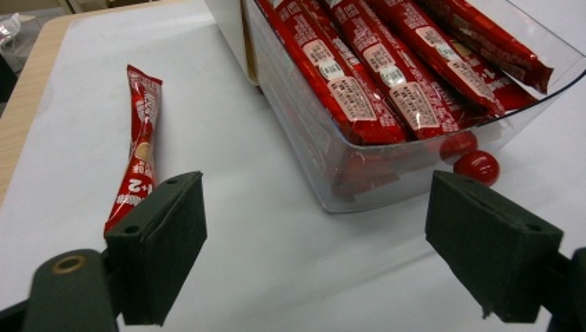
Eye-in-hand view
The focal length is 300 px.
Of the two, the spot at (507, 74) and the spot at (419, 314), which is closest to the camera?
spot at (419, 314)
what depth is the spot at (210, 133) at
In cm, please. Leave out the unit.
20
Tell me how far it is between the spot at (507, 74) and the spot at (419, 314). In cm, please. Leave out the unit.
13
What's the length of the vector from the spot at (62, 69) to the spot at (210, 133) (cm)? Leave out the unit.
17
please estimate depth for the spot at (477, 161)
In cm, please. Leave out the unit.
13
Check whether the distance from the camera to the spot at (71, 68) is below 20 centimeters. Reply YES or NO.
NO
Length of the straight line joining the spot at (227, 83) and the spot at (71, 68) (cm)? Leave out the unit.
15
